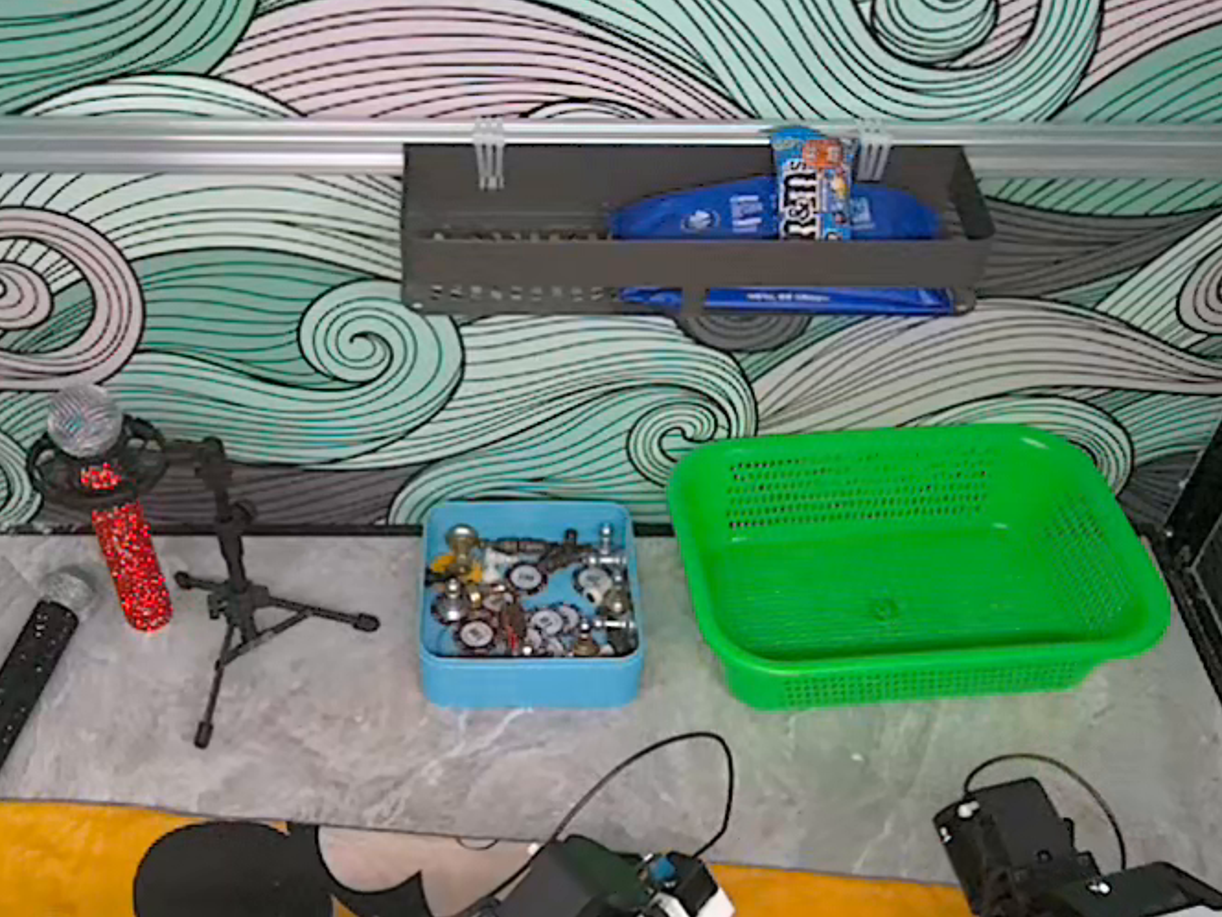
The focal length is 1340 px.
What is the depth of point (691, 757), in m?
1.084
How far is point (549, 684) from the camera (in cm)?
112.5
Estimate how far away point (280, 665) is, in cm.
114.4
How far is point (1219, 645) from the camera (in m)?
1.222
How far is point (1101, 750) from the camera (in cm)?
108.5
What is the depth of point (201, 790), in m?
1.058
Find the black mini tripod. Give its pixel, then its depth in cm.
(243, 610), 109.3 cm
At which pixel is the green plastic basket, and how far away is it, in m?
(991, 566), 1.205 m
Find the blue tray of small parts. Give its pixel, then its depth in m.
(536, 604), 1.176 m
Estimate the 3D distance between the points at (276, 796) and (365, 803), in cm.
7.2
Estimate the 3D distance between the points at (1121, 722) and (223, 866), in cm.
73.5
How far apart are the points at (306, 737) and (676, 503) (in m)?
0.368
